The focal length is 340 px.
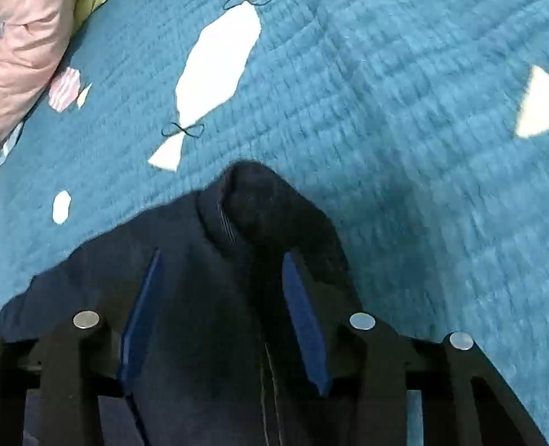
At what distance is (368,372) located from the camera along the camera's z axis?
0.067 meters

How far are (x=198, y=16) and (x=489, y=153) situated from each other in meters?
0.218

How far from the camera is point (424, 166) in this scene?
13.1 centimetres

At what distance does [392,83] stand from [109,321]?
14.4 cm

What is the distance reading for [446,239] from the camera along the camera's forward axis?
0.124 m

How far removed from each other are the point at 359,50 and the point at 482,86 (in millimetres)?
63

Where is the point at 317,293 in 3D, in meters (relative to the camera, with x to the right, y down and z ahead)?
(0.012, 0.020, 0.096)

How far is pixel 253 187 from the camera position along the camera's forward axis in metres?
0.156

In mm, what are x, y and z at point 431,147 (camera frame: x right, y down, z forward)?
(66, -29, 130)

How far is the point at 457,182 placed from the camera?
123 millimetres

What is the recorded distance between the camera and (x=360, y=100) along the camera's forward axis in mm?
148

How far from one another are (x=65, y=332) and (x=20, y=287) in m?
0.396

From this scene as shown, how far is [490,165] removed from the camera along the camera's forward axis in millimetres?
116

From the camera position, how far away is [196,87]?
0.210 m

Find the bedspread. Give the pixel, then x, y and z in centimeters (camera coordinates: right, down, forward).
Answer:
(442, 4), at (8.6, -9.9, 12.5)

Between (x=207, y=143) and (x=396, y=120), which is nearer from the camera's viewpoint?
(x=396, y=120)

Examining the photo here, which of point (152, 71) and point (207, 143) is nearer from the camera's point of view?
point (207, 143)

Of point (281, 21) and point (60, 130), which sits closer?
point (281, 21)
